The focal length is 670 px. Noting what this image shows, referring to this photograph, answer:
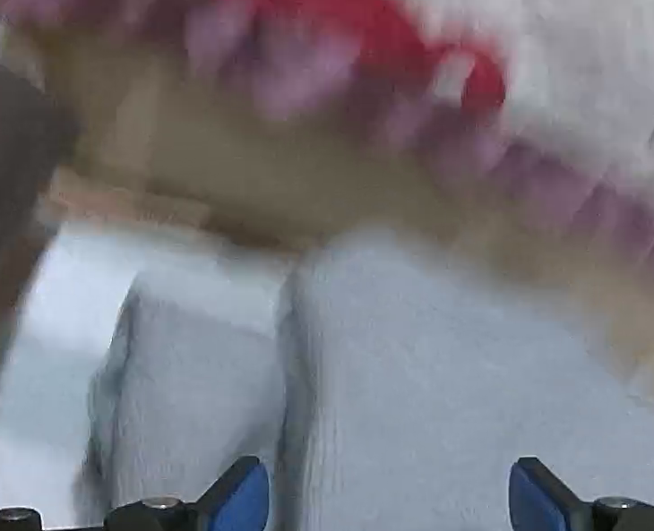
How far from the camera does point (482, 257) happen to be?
1.401 ft

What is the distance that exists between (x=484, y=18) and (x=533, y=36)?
30mm

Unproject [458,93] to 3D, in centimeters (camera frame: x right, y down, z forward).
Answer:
(7.0, -9.5, 35.6)

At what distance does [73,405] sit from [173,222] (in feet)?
0.503

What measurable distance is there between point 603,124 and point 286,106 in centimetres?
18.4

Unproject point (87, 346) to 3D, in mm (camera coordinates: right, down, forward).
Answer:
(-111, 35, 295)

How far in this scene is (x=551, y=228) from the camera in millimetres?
410

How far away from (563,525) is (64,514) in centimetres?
19.3

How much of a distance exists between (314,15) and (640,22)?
17.9cm

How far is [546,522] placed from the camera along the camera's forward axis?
10.2 centimetres

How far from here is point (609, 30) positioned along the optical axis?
13.21 inches

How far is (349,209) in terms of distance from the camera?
0.412 meters

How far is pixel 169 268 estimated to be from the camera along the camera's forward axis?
359mm

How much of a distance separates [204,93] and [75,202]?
0.097m

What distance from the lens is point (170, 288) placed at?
346 mm

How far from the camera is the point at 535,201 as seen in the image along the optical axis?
1.309 feet

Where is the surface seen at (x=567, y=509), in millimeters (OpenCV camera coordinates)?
(39, 39, 99)

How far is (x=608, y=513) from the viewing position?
0.303 ft
